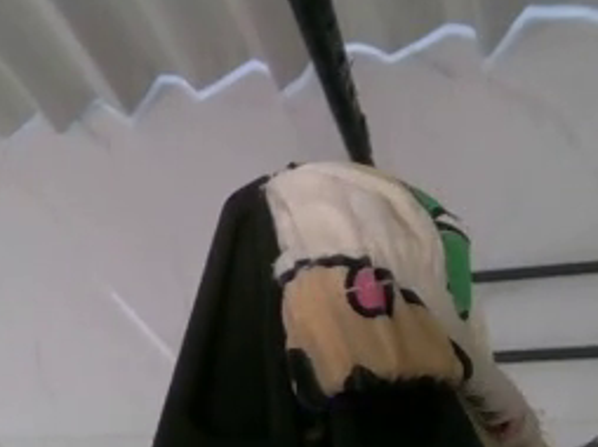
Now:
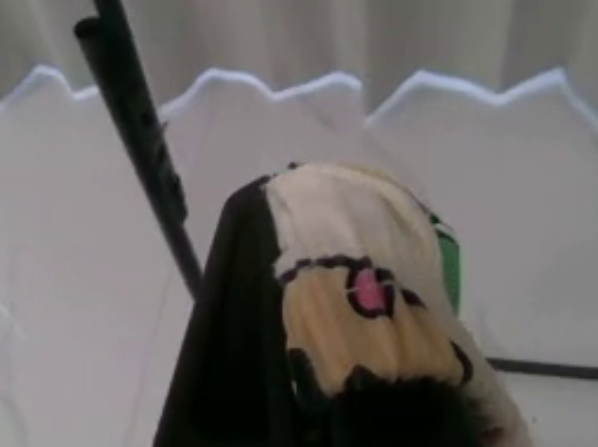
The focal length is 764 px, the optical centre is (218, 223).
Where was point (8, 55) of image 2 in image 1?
[132, 70]
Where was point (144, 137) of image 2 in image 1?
[340, 74]
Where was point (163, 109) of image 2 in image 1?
[285, 92]
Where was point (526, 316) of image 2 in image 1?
out of view
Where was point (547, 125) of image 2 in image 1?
out of view
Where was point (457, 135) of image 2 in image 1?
[580, 58]
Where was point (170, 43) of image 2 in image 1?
[284, 28]
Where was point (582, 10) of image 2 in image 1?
out of view
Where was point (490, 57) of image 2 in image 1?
out of view
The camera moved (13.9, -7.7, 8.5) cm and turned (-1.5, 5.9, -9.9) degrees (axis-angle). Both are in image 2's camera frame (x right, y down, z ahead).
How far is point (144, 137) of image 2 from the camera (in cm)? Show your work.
Same point in image 1: (340, 74)
Lens distortion: small
Without the rotation = (340, 74) rotated by (1.5, -5.9, 9.9) degrees = (286, 72)
Shift in x = 286 - 144 = 142 px
Pixels from centre = 286 - 218 = 68 px
Depth = (focal length * move right - pixels from centre * move ahead) / shift = (764 * 13.9 - 68 * 8.5) / 142 = (10619.6 - 578) / 142 = 10041.6 / 142 = 70.7 cm
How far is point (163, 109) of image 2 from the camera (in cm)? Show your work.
Same point in image 1: (285, 92)
Lens distortion: small
Without the rotation = (285, 92) rotated by (1.5, -5.9, 9.9) degrees = (230, 79)
Shift in x = 230 - 163 = 67 px
Pixels from centre = 230 - 218 = 12 px
Depth = (focal length * move right - pixels from centre * move ahead) / shift = (764 * 13.9 - 12 * 8.5) / 67 = (10619.6 - 102) / 67 = 10517.6 / 67 = 157.0 cm
